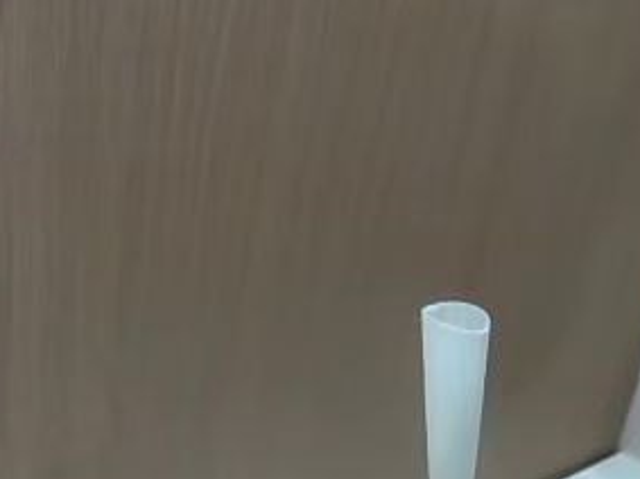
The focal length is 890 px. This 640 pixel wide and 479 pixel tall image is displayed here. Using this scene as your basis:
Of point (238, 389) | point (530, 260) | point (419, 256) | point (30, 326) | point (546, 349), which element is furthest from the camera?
point (546, 349)

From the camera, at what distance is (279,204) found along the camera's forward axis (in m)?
0.40

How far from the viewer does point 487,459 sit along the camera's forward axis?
60.3cm

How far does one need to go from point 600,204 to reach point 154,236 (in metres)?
0.34

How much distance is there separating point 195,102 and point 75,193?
0.06m

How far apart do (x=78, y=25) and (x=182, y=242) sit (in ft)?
0.31

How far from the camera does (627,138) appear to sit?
0.59 meters

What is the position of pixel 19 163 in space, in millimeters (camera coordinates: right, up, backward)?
(-100, 24, -313)

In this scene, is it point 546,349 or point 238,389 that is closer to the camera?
point 238,389

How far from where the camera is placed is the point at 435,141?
45.5cm

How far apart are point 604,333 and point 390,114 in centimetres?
33.0

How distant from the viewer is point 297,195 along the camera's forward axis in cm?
40.4

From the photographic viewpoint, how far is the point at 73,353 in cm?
34.9

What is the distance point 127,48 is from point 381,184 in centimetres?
15.3

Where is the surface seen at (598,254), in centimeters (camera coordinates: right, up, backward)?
(19.6, -1.0, -61.6)

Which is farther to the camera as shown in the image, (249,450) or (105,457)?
(249,450)

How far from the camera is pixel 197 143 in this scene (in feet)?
1.18

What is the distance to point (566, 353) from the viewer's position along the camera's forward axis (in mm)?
631

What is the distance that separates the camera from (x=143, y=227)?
35.4 centimetres

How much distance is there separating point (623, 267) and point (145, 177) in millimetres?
422

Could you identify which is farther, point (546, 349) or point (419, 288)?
point (546, 349)

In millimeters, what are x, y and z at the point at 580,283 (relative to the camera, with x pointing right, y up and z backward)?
(183, -31, -613)

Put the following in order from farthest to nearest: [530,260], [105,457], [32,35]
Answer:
1. [530,260]
2. [105,457]
3. [32,35]
